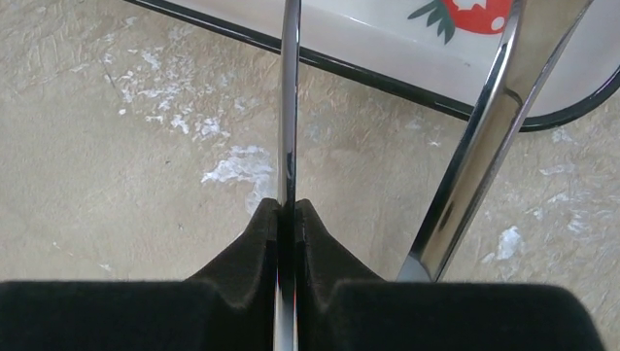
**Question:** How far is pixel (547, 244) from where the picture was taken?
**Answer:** The distance between the lens and pixel (547, 244) is 193mm.

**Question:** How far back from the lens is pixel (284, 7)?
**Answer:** Along the camera's viewing axis, pixel (284, 7) is 168mm out.

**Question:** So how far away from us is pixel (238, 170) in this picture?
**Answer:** In camera coordinates, pixel (238, 170) has a depth of 192mm.

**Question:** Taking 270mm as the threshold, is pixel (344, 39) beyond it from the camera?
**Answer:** no

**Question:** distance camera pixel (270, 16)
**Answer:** The distance between the lens and pixel (270, 16) is 170mm.

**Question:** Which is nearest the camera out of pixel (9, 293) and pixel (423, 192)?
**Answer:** Depth-wise, of pixel (9, 293) and pixel (423, 192), the nearer is pixel (9, 293).

